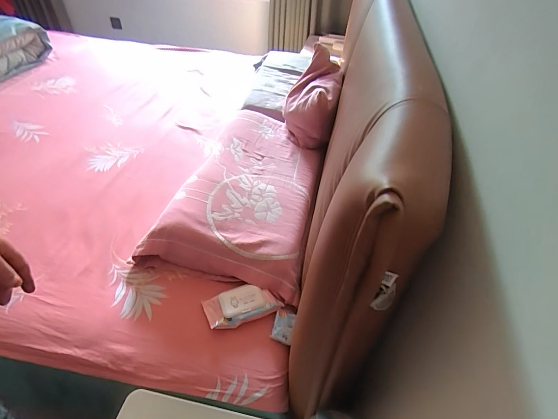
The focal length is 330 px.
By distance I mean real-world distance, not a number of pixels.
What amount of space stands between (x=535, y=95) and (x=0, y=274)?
5.443ft

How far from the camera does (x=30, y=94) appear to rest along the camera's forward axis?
1.451 meters

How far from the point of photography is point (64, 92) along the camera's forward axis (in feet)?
4.847

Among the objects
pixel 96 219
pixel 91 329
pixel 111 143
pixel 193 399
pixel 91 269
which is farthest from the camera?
pixel 111 143

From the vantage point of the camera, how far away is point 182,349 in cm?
67.8

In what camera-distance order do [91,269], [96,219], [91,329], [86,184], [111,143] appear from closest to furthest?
[91,329]
[91,269]
[96,219]
[86,184]
[111,143]

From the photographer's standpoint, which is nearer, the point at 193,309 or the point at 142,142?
the point at 193,309

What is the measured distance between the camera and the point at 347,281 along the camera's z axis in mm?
315

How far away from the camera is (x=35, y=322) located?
0.721 metres

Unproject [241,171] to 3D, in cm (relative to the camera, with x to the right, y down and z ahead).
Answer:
(-10.4, -10.5, 92.1)

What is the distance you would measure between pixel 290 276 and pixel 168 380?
1.055 ft

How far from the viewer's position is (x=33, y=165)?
112.2cm

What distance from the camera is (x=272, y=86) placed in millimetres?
1363

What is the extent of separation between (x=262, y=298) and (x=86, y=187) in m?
0.688

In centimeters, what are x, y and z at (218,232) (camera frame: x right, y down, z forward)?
(-14.1, 5.4, 76.8)

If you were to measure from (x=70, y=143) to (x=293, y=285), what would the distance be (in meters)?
1.000

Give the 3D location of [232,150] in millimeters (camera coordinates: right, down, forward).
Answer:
(-138, -177, 989)

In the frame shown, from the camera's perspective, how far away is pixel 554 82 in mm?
1203

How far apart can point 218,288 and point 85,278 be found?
327 millimetres

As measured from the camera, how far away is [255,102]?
4.210 ft

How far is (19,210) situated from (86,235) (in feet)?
0.789

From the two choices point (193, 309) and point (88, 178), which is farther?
point (88, 178)

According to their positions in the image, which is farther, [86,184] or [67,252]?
[86,184]
